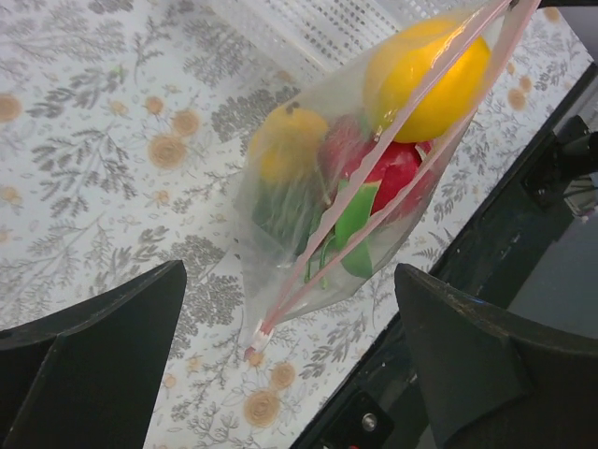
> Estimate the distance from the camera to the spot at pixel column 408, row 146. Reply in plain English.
The spot at pixel column 408, row 146 is at a depth of 0.229 m.
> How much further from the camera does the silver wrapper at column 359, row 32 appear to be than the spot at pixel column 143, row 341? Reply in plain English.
This photo doesn't show any silver wrapper.
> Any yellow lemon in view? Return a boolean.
True
